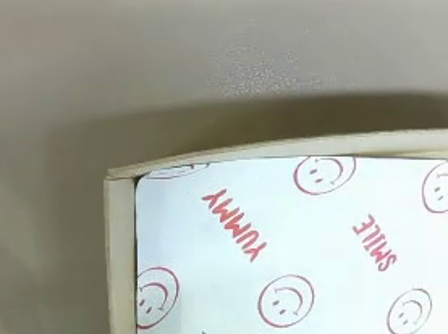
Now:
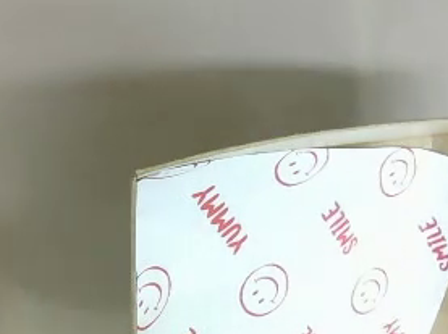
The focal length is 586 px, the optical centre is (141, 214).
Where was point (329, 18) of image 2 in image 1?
[383, 25]
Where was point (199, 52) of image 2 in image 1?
[211, 72]
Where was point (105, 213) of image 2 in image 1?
[86, 289]
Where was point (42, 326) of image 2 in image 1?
out of view
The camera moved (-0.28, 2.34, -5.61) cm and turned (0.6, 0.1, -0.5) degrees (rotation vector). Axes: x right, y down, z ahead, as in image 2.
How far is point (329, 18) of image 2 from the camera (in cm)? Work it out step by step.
In image 1: (383, 25)
Lens distortion: too large to triangulate
Depth ≈ 20.7 cm
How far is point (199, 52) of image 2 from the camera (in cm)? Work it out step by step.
In image 1: (211, 72)
Lens distortion: too large to triangulate
Depth ≈ 20.7 cm
